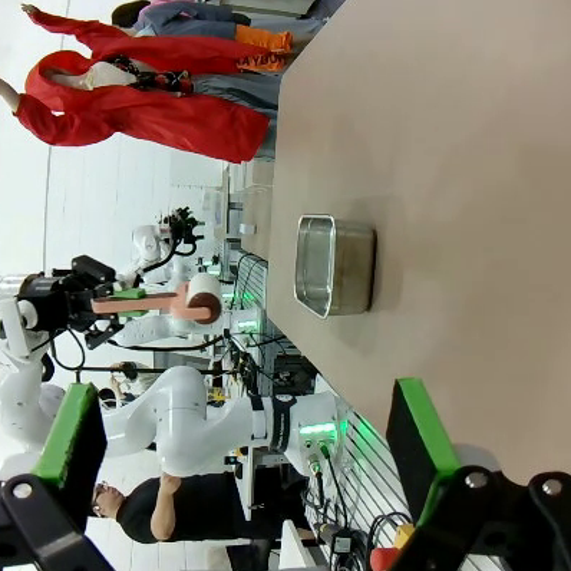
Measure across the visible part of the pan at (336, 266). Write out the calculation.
Actual size ≈ 11.8 cm
Edge pixels: (331, 317), (338, 218)
Apparent size = √((338 − 331)² + (317 − 218)²) = 99 px
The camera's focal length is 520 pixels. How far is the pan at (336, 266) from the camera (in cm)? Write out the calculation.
Depth = focal length × actual size ÷ apparent size = 520 × 11.8 ÷ 99 = 62.0 cm
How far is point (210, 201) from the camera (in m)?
4.82
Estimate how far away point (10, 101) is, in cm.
146.1
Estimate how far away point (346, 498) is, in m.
1.02
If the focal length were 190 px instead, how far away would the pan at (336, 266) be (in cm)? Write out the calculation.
Depth = focal length × actual size ÷ apparent size = 190 × 11.8 ÷ 99 = 22.6 cm
